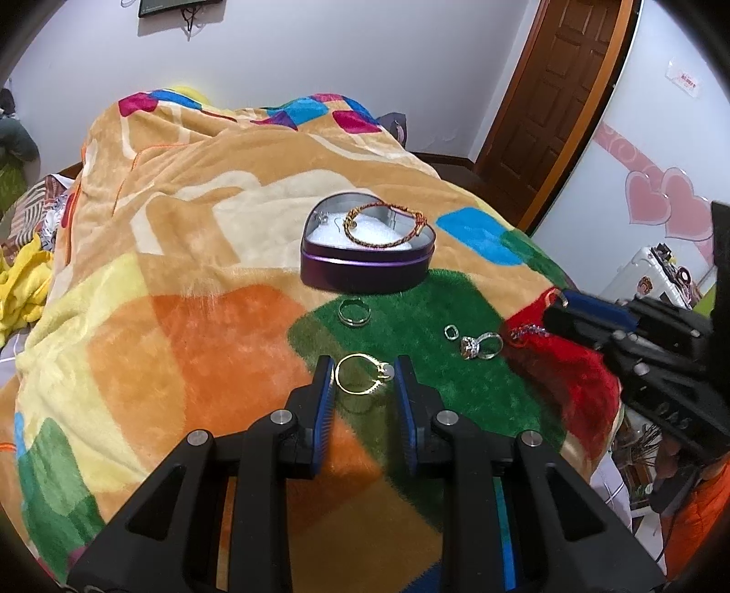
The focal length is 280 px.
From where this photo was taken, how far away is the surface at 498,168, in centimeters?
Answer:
Approximately 177.9 cm.
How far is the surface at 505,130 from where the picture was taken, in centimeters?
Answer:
Approximately 161.4 cm.
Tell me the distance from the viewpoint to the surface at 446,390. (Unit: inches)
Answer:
Approximately 6.1 in.
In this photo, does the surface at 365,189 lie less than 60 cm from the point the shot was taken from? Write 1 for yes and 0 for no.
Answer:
1
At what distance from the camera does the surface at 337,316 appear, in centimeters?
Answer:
Approximately 18.1 cm.
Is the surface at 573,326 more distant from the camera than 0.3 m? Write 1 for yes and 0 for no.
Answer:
0
